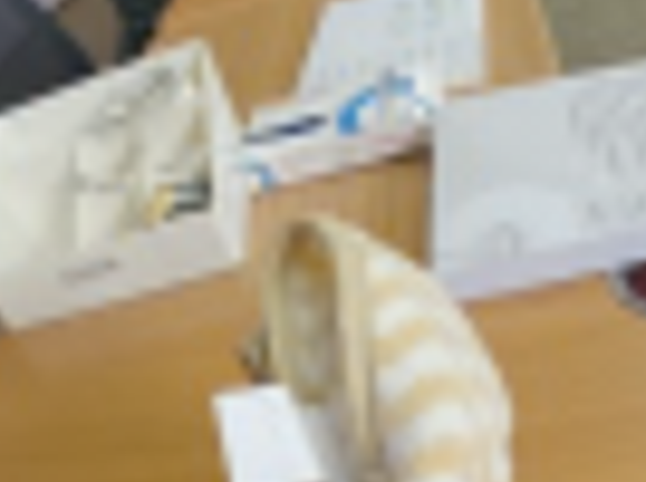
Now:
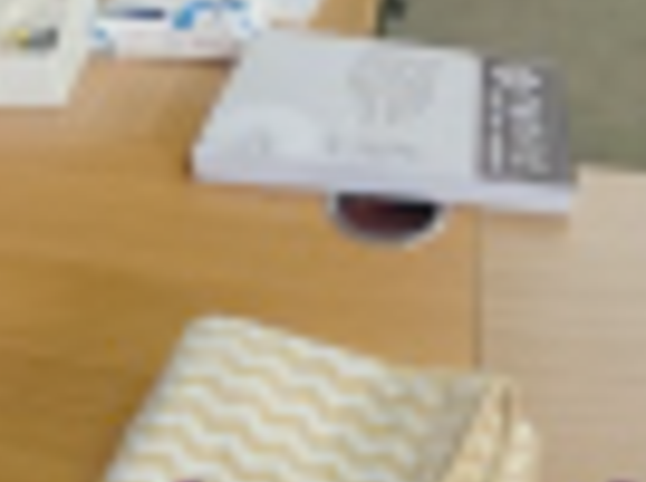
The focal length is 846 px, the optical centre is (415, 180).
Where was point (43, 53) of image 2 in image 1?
[198, 208]
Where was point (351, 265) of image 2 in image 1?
out of view
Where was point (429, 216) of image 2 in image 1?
out of view
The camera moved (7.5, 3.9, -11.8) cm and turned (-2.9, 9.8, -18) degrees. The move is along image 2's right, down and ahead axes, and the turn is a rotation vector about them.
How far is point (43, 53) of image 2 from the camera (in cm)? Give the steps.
Same point in image 1: (198, 208)
Lens distortion: too large to triangulate
Depth ≈ 67.2 cm
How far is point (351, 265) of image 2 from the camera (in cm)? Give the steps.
Same point in image 1: out of view, so can't triangulate
Depth ≈ 56.4 cm
